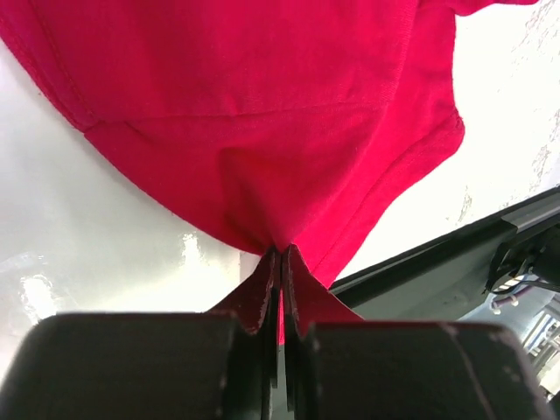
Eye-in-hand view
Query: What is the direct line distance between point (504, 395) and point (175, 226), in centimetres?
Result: 12.0 centimetres.
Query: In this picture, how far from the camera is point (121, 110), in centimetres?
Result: 10.1 centimetres.
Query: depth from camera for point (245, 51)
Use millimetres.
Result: 111 millimetres.
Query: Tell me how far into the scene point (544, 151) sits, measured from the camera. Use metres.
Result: 0.291 metres.
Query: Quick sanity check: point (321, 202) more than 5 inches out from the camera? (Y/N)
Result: Y.
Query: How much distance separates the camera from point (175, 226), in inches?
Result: 5.2 inches.
